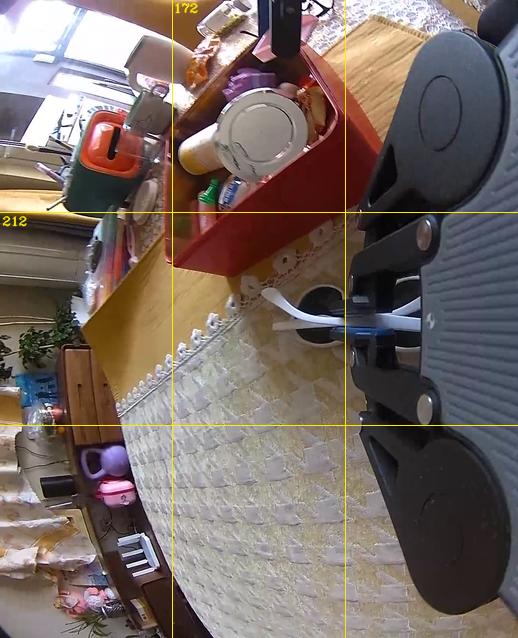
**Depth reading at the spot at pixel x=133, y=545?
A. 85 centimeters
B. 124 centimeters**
B. 124 centimeters

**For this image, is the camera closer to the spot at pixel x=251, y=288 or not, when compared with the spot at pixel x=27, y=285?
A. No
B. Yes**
B. Yes

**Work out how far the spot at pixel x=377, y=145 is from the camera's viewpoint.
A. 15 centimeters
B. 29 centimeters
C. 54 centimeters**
A. 15 centimeters

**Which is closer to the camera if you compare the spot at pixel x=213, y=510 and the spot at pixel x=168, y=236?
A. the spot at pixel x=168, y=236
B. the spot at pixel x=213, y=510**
A. the spot at pixel x=168, y=236

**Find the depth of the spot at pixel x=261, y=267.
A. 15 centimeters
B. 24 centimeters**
B. 24 centimeters

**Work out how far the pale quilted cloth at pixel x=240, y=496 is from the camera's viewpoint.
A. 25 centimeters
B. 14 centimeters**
A. 25 centimeters

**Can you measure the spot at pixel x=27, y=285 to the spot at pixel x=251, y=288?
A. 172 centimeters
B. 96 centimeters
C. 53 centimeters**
A. 172 centimeters

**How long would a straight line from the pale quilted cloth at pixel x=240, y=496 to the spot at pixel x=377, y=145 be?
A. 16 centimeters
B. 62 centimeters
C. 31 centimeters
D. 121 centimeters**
C. 31 centimeters

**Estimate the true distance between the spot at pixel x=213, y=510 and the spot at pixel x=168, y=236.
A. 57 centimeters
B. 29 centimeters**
B. 29 centimeters

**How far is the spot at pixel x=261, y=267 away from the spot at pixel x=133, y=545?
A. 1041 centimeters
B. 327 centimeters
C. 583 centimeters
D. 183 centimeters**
D. 183 centimeters

